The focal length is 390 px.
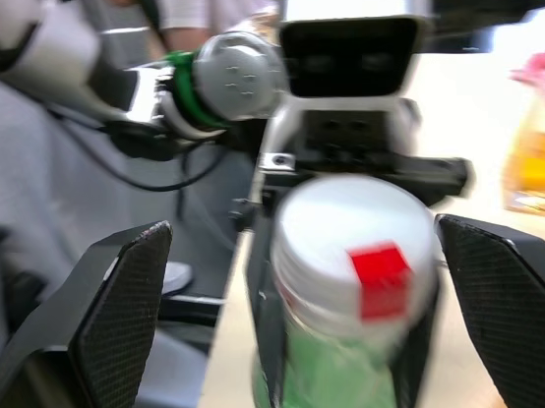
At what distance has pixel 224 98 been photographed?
258 mm

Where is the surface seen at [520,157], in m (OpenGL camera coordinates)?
(0.227, 0.042, -0.354)

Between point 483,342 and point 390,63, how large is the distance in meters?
0.081

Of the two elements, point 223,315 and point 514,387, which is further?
point 223,315

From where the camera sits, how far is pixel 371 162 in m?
0.142

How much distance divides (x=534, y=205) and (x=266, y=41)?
28.8 centimetres

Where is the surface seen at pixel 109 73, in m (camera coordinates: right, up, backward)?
(-0.122, 0.098, -0.286)

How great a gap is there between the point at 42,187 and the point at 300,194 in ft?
2.798

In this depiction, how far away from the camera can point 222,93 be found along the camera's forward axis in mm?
256

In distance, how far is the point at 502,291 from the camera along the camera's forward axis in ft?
0.251

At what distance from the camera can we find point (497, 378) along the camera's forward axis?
0.079 m

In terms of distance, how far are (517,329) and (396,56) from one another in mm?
80

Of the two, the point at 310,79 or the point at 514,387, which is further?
the point at 310,79

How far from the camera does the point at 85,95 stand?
278 millimetres

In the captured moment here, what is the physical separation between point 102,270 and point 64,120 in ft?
0.917

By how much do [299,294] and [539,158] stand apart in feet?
1.116

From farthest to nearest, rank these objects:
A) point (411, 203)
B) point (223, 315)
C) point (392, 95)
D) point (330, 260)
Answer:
point (223, 315)
point (392, 95)
point (411, 203)
point (330, 260)

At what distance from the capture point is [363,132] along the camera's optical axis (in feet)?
0.467

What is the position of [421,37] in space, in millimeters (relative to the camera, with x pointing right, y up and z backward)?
(42, 47, -108)

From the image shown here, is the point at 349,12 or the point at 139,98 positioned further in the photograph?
the point at 139,98

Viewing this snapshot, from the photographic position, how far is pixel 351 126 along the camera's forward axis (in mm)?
142

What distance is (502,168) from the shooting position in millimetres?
402

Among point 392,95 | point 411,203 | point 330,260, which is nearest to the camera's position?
point 330,260
